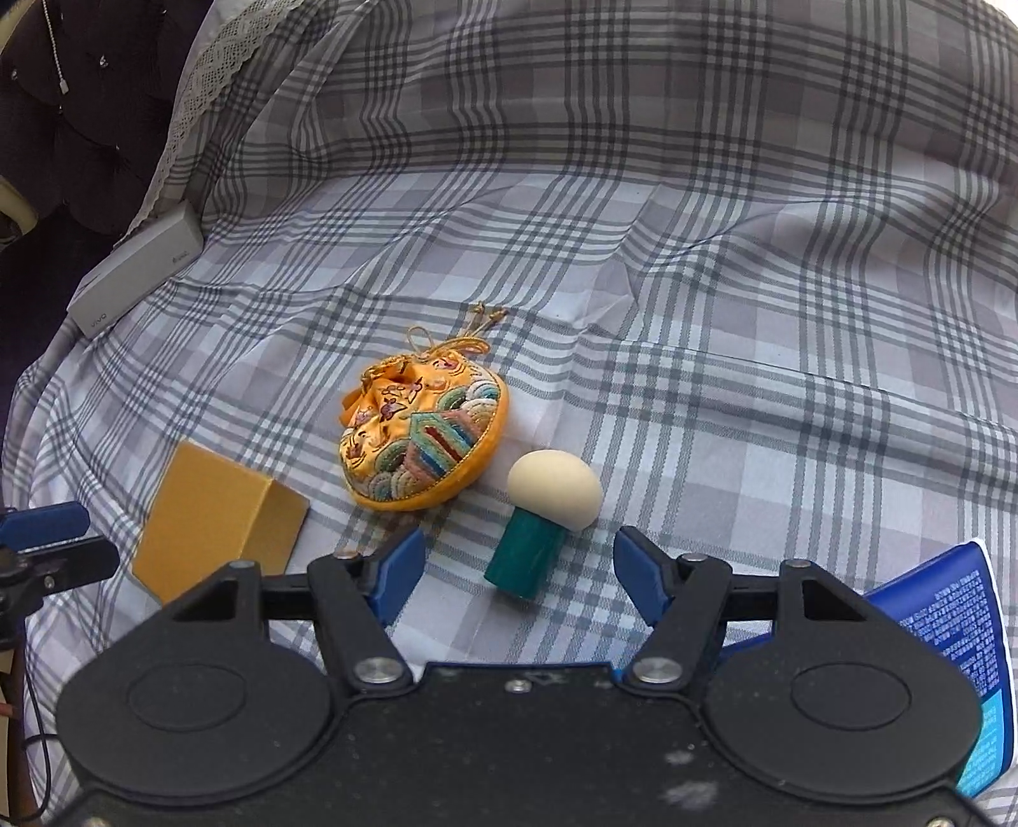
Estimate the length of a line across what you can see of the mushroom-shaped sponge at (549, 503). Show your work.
Real size ≈ 5.8 cm
Edge pixels: (519, 597), (567, 452)
Size in pixels = √((567 - 519)² + (597 - 452)²) = 153 px
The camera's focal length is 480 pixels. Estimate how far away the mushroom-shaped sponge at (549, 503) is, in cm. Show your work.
Depth = focal length · real size / size in pixels = 480 · 5.8 / 153 = 18.2 cm
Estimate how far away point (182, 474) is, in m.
0.210
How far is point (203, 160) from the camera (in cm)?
39.9
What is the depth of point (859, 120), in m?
0.212
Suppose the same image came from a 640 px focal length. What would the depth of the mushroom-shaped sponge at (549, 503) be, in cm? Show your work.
Depth = focal length · real size / size in pixels = 640 · 5.8 / 153 = 24.3 cm
